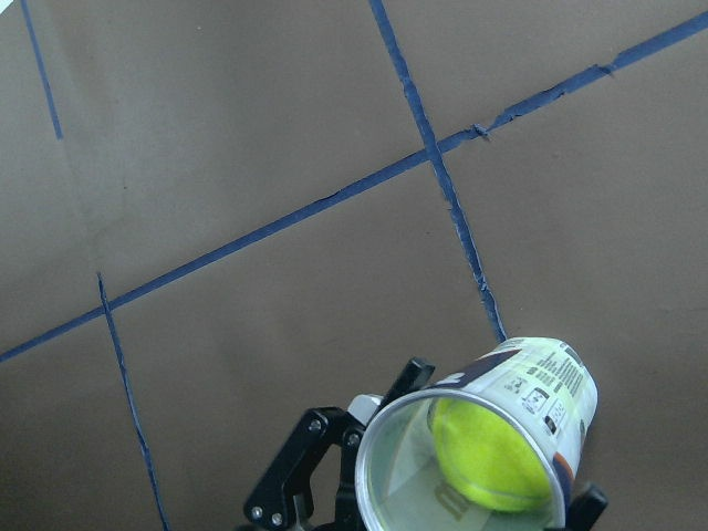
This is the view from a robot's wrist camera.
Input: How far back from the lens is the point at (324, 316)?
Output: Around 44.7 centimeters
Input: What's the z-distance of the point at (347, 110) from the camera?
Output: Around 42.9 centimeters
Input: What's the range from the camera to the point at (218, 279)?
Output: Around 49.7 centimeters
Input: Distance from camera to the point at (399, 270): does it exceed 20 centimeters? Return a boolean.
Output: True
